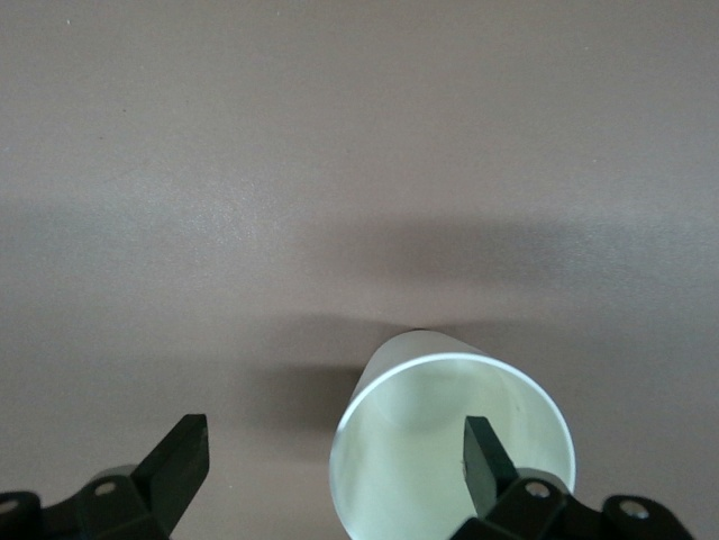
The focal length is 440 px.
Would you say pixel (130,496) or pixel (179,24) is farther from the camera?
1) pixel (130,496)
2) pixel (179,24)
2
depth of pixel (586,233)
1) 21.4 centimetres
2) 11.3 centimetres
1
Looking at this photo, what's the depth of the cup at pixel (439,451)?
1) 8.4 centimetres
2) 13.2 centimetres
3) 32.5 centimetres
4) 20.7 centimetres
4
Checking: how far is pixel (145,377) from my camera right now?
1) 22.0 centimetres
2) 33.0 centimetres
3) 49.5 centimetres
1
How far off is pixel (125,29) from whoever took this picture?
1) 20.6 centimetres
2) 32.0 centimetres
1
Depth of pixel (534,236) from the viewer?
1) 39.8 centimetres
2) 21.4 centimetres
2
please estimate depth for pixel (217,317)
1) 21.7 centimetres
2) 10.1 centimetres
1
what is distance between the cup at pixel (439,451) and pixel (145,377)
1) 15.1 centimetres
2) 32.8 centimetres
1
